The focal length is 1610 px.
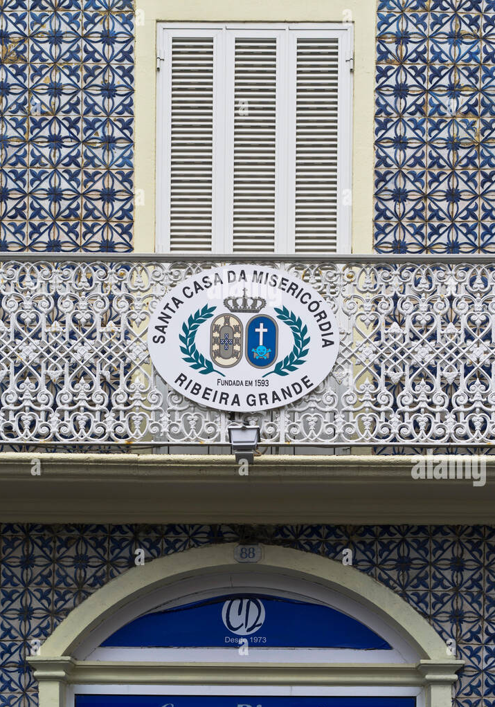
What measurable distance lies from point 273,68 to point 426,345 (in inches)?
104

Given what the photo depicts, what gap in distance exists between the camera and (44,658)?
11160 mm

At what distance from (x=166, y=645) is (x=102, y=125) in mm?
3900

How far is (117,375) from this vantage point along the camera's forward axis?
38.3 ft

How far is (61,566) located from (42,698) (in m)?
0.91

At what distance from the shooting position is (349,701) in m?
11.2

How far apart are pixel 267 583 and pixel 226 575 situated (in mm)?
295

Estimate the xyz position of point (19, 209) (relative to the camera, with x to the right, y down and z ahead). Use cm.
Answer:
(-171, -108, 1211)

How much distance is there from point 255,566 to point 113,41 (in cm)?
413

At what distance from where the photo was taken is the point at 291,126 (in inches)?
481

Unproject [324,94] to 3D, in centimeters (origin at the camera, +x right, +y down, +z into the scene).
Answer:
(58, -197, 1223)

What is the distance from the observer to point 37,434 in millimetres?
10862

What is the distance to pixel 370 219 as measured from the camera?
39.5ft

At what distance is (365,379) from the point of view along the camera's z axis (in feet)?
37.0

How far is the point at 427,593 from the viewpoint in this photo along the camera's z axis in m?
11.3

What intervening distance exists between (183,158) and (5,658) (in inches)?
154

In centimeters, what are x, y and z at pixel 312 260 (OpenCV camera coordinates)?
(44, -63, 1088)

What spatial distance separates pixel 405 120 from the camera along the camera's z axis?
12.1 meters
